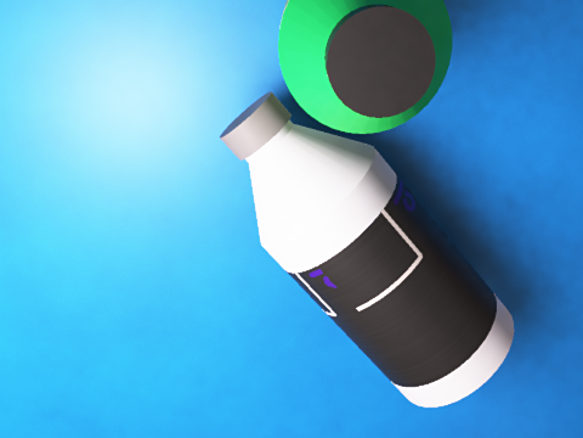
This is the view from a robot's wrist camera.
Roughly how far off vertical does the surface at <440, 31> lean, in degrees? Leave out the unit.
32

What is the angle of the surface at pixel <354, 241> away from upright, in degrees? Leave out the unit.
81

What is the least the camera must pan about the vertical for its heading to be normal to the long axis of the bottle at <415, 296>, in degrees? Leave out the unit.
50

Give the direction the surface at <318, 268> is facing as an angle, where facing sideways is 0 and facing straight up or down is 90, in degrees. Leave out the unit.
64

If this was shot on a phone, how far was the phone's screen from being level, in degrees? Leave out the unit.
21

